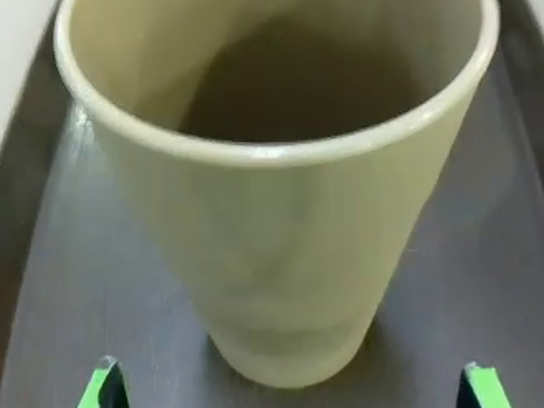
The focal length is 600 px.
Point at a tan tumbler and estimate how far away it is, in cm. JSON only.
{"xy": [275, 52], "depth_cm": 17.5}
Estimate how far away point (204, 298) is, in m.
0.159
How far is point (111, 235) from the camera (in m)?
0.272
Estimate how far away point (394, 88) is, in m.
0.166
